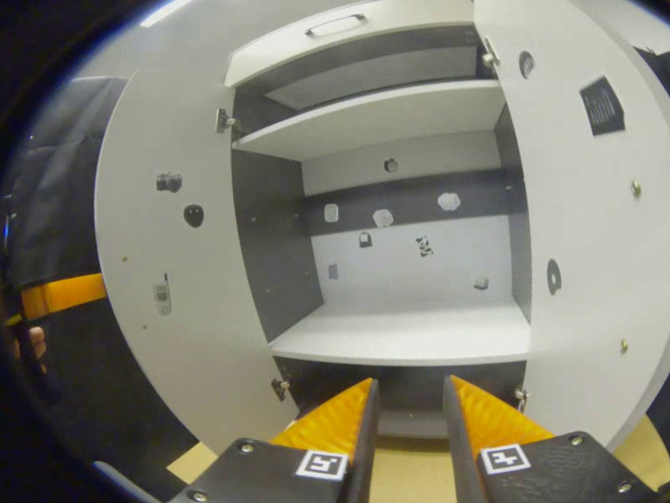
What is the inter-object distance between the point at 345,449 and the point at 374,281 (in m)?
0.621

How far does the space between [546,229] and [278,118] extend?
2.124ft

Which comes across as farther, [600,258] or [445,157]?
[445,157]

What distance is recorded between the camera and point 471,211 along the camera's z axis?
0.549 meters

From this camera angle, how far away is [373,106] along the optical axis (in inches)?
15.65

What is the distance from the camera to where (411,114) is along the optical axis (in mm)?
432

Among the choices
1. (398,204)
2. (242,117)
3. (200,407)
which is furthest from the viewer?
(398,204)

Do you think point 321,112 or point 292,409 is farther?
point 292,409

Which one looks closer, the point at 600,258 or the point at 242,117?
the point at 600,258

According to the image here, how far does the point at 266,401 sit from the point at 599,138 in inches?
25.32

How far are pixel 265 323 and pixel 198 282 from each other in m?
0.208

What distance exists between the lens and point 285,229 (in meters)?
0.645

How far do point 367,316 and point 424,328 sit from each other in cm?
15.6

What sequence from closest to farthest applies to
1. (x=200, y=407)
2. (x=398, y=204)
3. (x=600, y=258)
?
(x=600, y=258) → (x=200, y=407) → (x=398, y=204)

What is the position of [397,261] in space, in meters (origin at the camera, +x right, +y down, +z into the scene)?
(0.153, 0.028, 0.648)

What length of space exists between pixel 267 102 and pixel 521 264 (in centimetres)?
72.4

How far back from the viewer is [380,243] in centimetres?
65.9

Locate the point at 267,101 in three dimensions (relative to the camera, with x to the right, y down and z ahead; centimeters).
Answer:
(-19.6, -42.0, 56.5)

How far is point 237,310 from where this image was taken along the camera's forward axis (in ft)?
1.525

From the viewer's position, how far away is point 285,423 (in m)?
0.489

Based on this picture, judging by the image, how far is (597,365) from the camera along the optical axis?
0.334 feet

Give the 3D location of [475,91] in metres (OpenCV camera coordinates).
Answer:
(0.196, -0.296, 0.314)

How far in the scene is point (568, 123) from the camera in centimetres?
12.2
